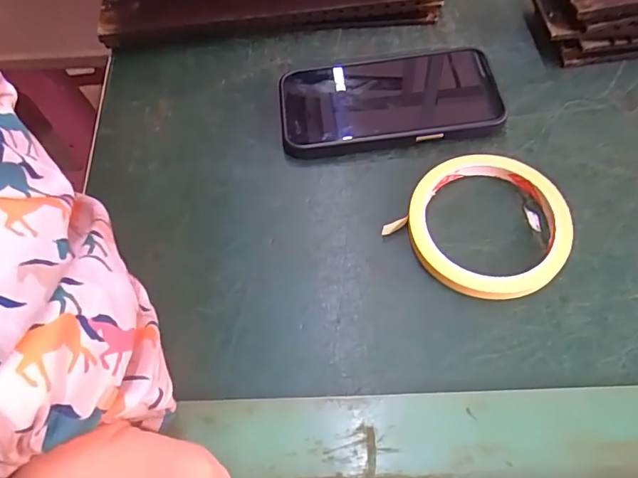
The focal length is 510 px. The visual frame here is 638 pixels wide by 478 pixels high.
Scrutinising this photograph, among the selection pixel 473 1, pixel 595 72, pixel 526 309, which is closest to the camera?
pixel 526 309

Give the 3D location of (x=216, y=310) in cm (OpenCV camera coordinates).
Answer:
(-5.9, 4.2, 29.4)

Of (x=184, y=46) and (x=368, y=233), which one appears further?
(x=184, y=46)

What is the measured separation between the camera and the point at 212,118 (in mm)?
369

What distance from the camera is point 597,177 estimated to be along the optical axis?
1.072 ft

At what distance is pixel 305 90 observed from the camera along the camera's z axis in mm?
364

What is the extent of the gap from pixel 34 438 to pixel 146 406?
50 millimetres

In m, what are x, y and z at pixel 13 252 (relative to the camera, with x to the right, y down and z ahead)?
(-0.138, 0.006, 0.230)

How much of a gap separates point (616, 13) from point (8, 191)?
15.63 inches

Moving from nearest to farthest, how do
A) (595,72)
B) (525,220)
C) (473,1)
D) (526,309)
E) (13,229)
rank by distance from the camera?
(13,229) < (526,309) < (525,220) < (595,72) < (473,1)

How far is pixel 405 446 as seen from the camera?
0.818ft

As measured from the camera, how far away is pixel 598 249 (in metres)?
0.300

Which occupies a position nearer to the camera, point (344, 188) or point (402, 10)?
point (344, 188)

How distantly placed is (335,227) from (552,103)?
0.607 feet

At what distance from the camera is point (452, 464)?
0.244 m

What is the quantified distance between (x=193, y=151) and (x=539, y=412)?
266 mm

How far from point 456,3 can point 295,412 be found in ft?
1.133

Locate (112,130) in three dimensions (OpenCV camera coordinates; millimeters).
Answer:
(-150, -79, 368)

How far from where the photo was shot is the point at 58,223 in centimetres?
24.5

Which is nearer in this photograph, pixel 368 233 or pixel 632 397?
pixel 632 397

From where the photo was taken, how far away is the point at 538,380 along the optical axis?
267 mm

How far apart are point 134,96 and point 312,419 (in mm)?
270

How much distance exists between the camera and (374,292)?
11.60 inches
